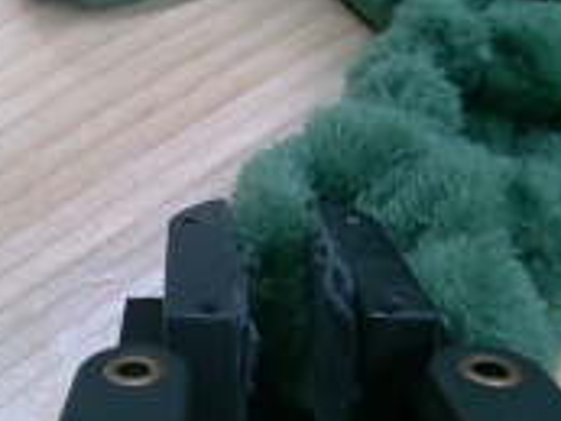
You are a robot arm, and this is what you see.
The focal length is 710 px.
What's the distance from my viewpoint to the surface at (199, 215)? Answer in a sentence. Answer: The surface at (199, 215) lies at roughly 9.6 cm from the camera.
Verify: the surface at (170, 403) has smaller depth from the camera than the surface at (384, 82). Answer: yes
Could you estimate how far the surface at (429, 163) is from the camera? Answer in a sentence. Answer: From the viewpoint of this photo, the surface at (429, 163) is 10.2 cm away.
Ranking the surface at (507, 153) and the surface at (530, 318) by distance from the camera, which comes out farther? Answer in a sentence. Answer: Looking at the surface at (507, 153) and the surface at (530, 318), the one further back is the surface at (507, 153).
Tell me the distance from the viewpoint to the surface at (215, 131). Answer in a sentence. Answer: As far as I can tell, the surface at (215, 131) is 13.7 cm from the camera.
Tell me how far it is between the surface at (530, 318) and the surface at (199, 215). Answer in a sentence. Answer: The surface at (199, 215) lies at a distance from the surface at (530, 318) of about 4.4 cm.
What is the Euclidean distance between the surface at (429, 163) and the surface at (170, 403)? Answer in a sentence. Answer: The direct distance between the surface at (429, 163) and the surface at (170, 403) works out to 5.4 cm.
